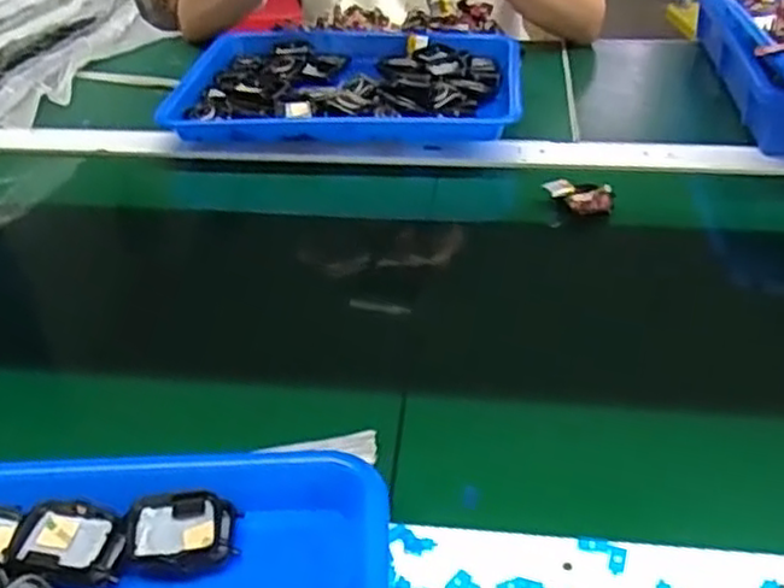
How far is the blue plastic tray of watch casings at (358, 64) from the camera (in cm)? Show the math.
Edge pixels: (160, 103), (523, 100)
Actual size ≈ 36.6 cm
Apparent size = √((523 − 160)² + (103 − 100)²) = 363 px
Focal length ≈ 820 px
Depth = focal length × actual size ÷ apparent size = 820 × 36.6 ÷ 363 = 82.7 cm
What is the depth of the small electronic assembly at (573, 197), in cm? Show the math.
Edge pixels: (542, 188), (613, 197)
Actual size ≈ 5.8 cm
Apparent size = √((613 − 542)² + (197 − 188)²) = 72 px
Depth = focal length × actual size ÷ apparent size = 820 × 5.8 ÷ 72 = 66.1 cm
